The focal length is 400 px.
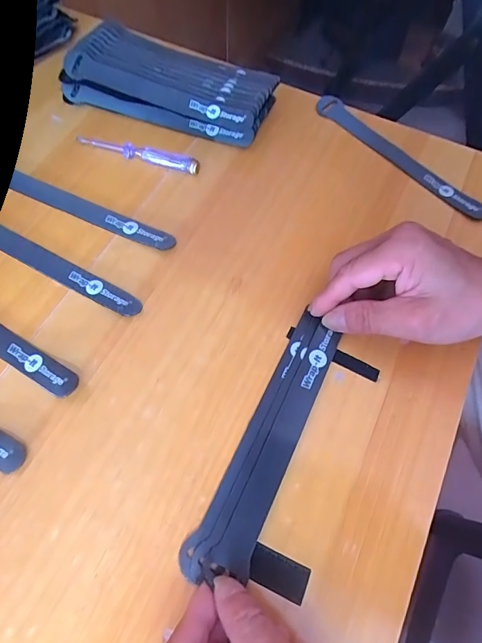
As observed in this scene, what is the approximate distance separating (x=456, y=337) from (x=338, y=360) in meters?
0.08

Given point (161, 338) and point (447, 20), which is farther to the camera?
point (447, 20)

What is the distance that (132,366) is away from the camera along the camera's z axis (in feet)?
0.94

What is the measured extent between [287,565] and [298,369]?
0.12 meters

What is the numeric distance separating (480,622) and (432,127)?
1.28 metres

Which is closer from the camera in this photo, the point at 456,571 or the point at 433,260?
the point at 433,260

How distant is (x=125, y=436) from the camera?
0.27 meters

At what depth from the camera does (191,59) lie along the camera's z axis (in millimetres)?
394

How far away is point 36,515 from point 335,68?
47.30 inches

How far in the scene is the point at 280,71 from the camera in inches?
44.30

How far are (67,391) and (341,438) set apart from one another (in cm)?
18.6

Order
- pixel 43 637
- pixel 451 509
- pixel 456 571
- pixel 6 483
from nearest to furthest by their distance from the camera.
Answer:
pixel 43 637
pixel 6 483
pixel 456 571
pixel 451 509

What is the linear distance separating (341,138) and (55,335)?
313 mm

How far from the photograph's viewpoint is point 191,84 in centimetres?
37.3

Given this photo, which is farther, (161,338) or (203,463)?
(161,338)

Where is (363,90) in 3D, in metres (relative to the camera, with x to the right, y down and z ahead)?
(0.340, -0.638, 1.101)

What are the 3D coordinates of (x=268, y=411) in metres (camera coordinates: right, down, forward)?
(0.019, 0.062, 0.273)

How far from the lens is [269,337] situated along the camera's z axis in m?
0.30

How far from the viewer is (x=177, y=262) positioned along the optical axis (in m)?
0.33

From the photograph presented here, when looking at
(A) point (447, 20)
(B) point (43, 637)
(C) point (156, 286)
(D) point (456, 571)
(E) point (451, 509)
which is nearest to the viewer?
(B) point (43, 637)

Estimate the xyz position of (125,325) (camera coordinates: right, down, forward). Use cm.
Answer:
(-8.6, 0.3, 29.9)

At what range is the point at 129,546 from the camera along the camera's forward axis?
24.0 centimetres

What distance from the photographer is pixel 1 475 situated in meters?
0.25
